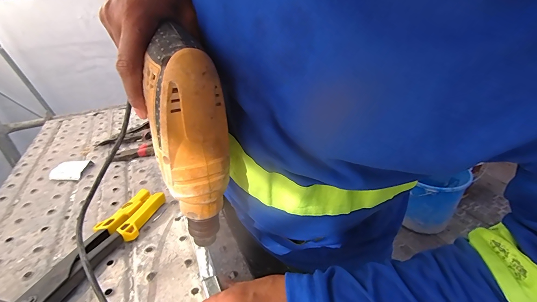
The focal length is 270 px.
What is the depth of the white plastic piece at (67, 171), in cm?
61.7
